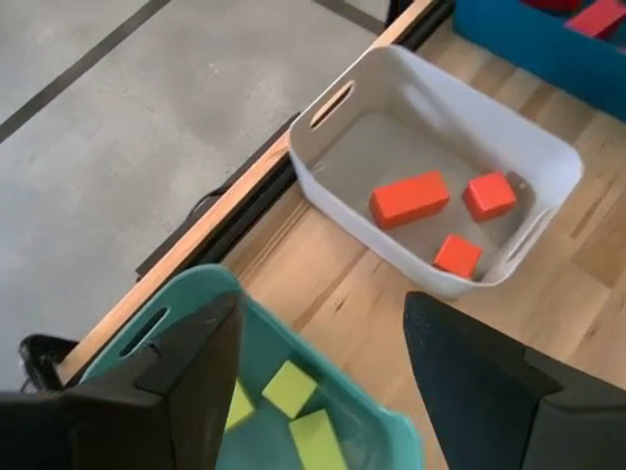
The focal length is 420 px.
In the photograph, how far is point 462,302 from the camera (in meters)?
0.359

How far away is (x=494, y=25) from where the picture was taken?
42.9 cm

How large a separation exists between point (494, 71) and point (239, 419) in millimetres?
413

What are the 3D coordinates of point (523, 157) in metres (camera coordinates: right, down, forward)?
(0.172, -0.064, 0.355)

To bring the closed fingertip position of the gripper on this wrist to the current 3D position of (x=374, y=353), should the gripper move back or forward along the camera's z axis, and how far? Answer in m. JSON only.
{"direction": "forward", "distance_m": 0.234}

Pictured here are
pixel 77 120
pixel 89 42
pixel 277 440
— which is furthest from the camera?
pixel 89 42

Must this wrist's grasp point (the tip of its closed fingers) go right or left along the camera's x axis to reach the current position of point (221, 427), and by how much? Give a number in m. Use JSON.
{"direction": "left", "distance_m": 0.023}

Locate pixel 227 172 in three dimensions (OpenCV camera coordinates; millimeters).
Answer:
(-284, -204, 1389)

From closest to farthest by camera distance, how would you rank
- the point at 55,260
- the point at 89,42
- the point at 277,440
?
the point at 277,440, the point at 55,260, the point at 89,42

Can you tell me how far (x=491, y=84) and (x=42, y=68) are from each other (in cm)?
176.4

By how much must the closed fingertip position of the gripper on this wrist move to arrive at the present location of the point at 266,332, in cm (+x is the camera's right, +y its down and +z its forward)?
(-4.3, 6.0, 23.6)

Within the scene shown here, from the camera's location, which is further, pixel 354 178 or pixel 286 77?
pixel 286 77

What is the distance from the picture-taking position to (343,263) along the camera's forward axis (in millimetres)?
374

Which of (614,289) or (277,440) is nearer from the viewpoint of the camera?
(277,440)

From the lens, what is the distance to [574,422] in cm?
5.3

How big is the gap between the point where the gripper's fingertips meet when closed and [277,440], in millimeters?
249

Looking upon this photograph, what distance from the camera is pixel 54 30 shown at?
1.667 meters

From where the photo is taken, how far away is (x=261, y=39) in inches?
63.37

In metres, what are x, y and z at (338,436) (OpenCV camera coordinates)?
(0.019, 0.153, 0.319)

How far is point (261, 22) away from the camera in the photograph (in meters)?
1.646

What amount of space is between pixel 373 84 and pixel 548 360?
1.170 ft

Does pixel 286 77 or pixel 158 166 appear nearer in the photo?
pixel 158 166

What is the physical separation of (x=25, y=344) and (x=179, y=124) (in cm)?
126.8

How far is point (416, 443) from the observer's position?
0.822 feet

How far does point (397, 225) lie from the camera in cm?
37.4

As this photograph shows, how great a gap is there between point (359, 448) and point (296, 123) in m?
0.254

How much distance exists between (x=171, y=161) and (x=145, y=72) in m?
0.425
